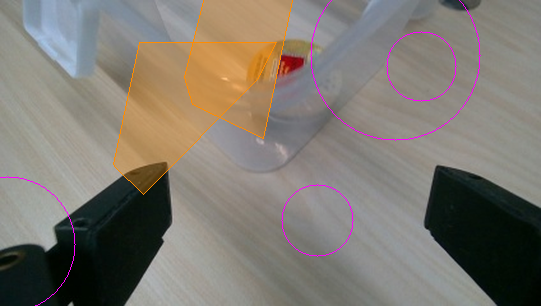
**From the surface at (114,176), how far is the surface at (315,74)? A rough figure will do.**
16 cm.

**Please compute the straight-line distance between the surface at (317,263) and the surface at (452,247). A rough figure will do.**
11 cm.

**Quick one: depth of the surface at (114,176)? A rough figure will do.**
20 cm.

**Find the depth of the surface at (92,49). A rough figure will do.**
17 cm.

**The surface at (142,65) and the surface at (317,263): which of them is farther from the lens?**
The surface at (142,65).

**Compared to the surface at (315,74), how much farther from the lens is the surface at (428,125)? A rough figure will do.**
10 cm.

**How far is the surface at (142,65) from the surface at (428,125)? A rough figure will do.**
25 cm.

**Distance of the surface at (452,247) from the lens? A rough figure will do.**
8 cm.

